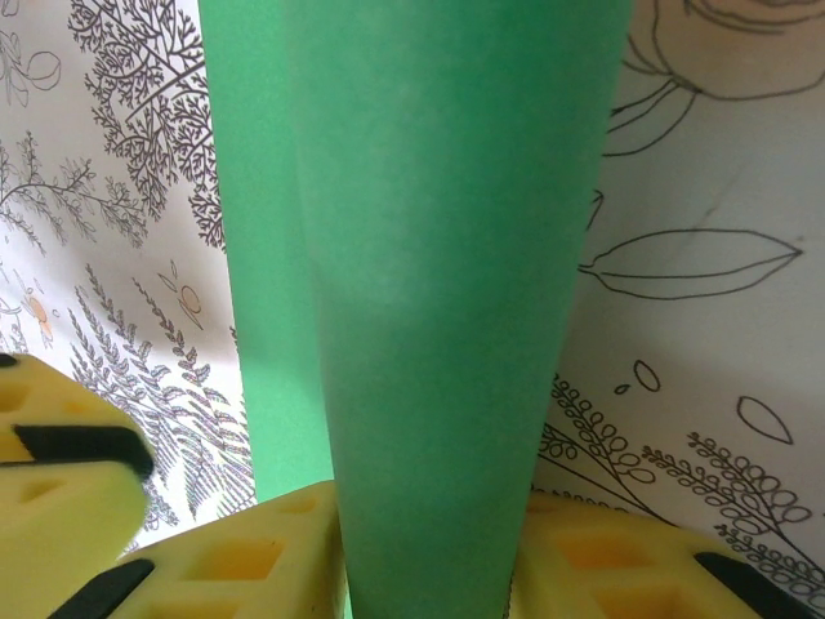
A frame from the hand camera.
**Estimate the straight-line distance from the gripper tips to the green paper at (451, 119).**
73 millimetres

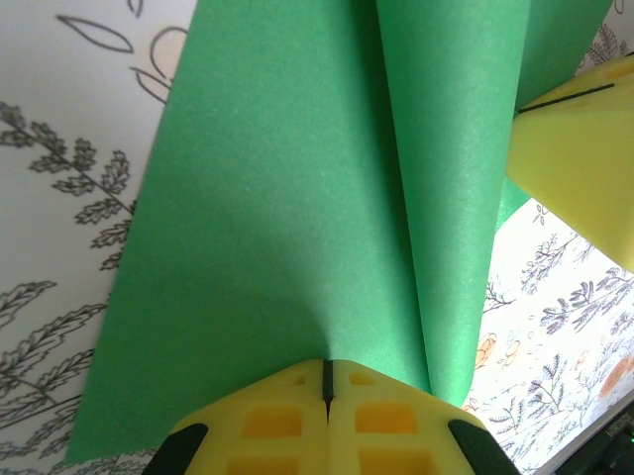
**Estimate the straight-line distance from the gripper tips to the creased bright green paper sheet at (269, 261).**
39 millimetres

